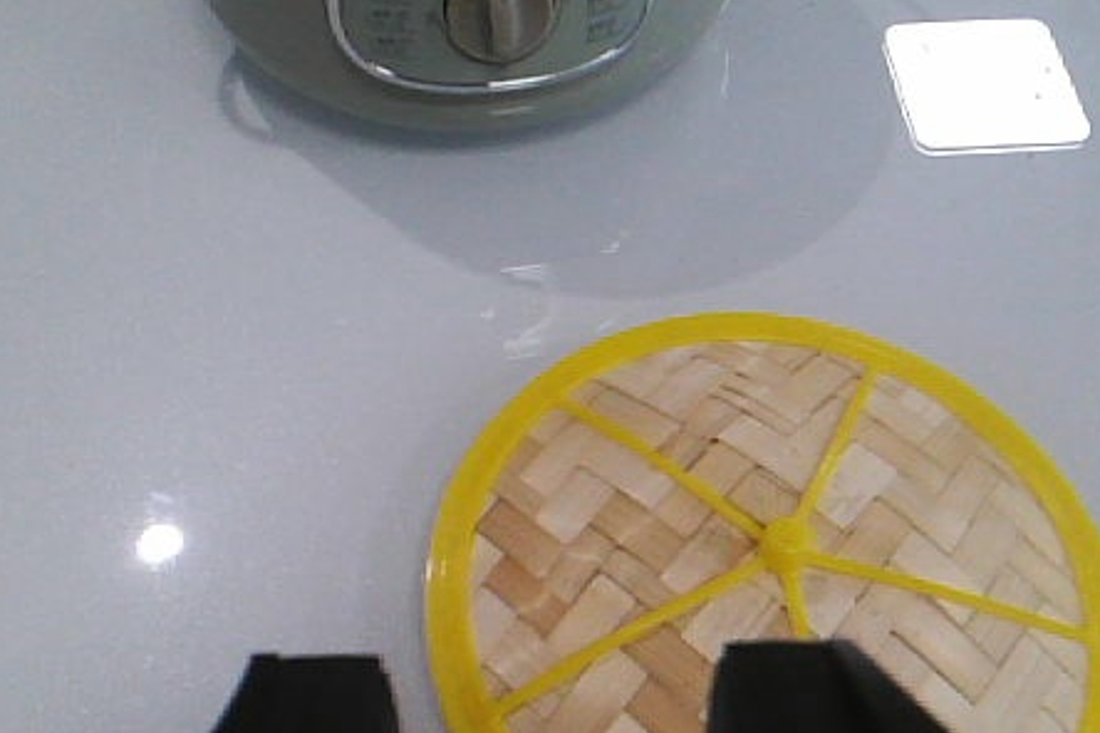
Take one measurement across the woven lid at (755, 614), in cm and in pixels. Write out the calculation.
Physical size ≈ 22.1 cm
Edge pixels: (449, 726), (1075, 499)
Apparent size = √((1075 − 449)² + (726 − 499)²) = 666 px
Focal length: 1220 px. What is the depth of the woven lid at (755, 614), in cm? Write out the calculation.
Depth = focal length × physical size / apparent size = 1220 × 22.1 / 666 = 40.5 cm
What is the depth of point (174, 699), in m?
0.389
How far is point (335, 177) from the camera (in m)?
0.518
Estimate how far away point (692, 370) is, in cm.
43.1
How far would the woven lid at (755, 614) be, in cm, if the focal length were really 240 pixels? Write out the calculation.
Depth = focal length × physical size / apparent size = 240 × 22.1 / 666 = 8.0 cm
